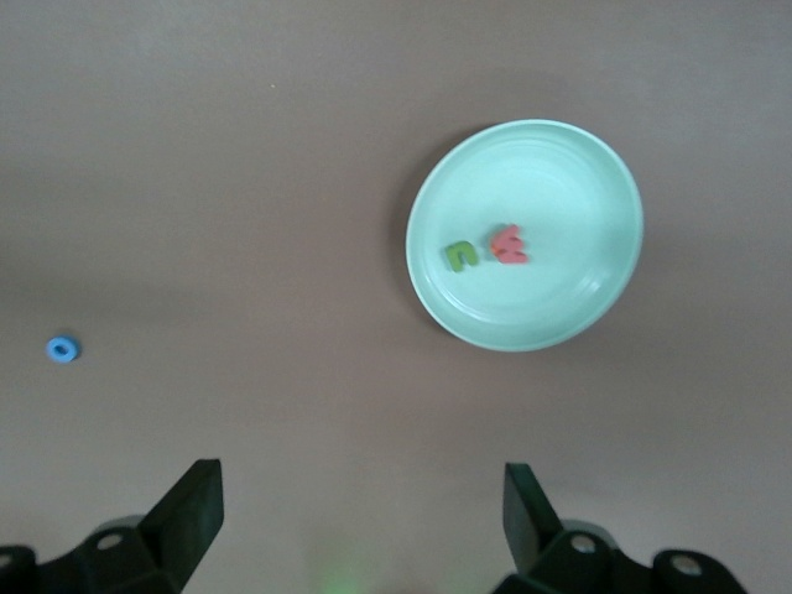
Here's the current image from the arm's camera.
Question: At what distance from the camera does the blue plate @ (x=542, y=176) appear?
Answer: about 15.8 in

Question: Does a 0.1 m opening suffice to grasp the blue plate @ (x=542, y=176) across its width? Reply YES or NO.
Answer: NO

